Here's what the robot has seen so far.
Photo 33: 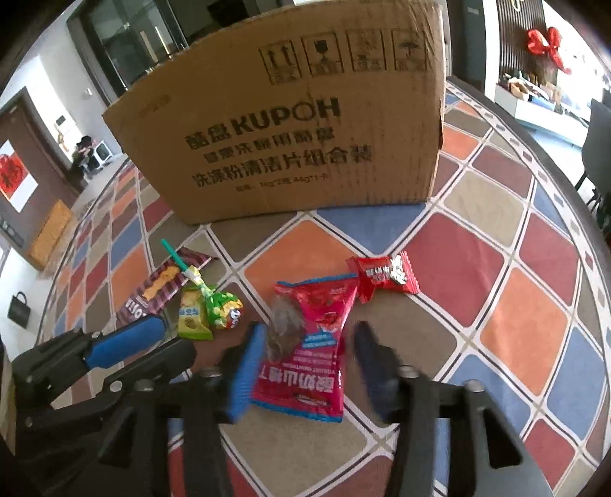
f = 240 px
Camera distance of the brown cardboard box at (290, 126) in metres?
Looks like 0.12 meters.
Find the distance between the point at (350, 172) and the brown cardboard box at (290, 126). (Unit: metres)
Approximately 0.05 meters.
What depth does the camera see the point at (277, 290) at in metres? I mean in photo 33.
The point at (277, 290) sits about 0.13 meters away.
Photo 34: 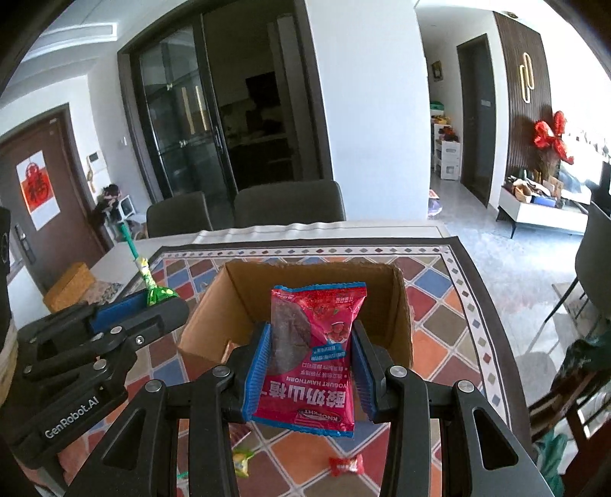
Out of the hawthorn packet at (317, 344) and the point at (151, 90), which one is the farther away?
Looks like the point at (151, 90).
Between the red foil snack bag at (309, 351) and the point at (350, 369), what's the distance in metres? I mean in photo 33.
About 0.03 meters.
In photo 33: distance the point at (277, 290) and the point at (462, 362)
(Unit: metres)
Around 0.12 meters, point to point.
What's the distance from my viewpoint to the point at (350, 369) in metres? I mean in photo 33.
Close to 0.12 meters.
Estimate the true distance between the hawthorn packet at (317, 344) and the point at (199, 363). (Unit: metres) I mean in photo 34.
Looks like 0.16 meters.
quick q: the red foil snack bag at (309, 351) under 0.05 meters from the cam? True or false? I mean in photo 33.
false
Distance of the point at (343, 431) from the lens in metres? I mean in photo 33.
About 0.10 meters.
